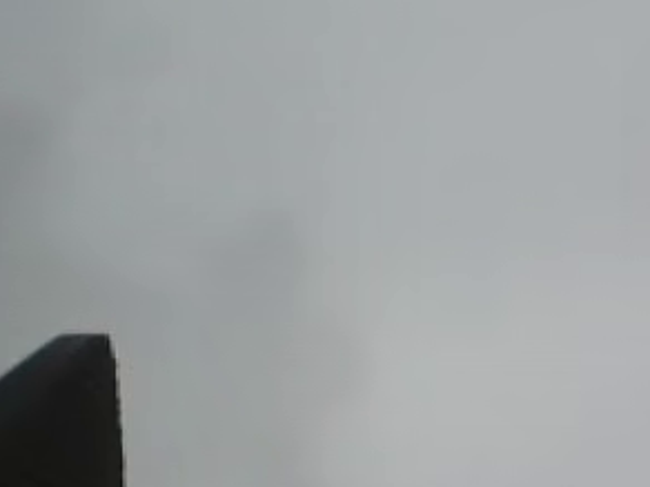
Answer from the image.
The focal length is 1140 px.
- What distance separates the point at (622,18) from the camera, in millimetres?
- Roughly 452 mm.
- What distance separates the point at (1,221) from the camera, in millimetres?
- Roughly 408 mm.
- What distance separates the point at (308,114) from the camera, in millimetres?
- Roughly 431 mm.
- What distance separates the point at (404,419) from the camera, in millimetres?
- Roughly 359 mm.
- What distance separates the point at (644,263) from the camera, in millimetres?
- Roughly 386 mm.
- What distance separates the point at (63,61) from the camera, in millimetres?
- Roughly 451 mm.
